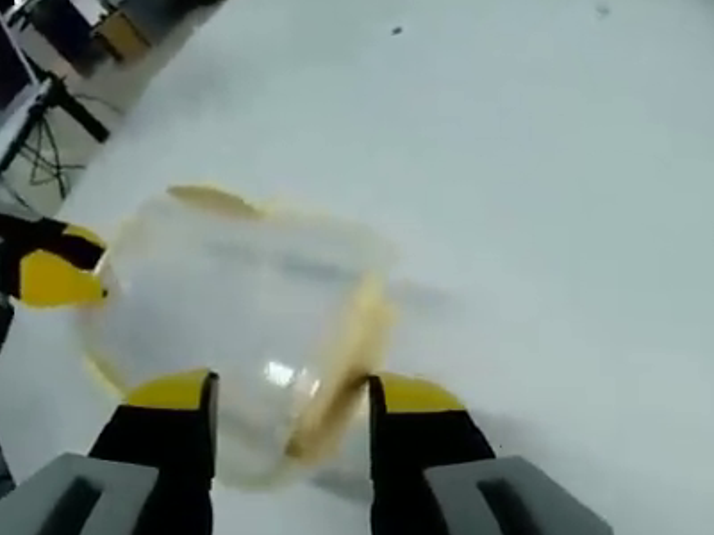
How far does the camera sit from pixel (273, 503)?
Pixel (273, 503) sits about 163mm away.

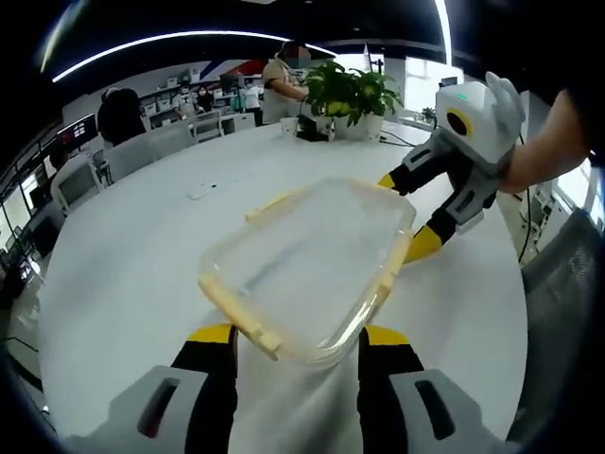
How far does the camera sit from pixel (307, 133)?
Pixel (307, 133) sits about 728mm away.

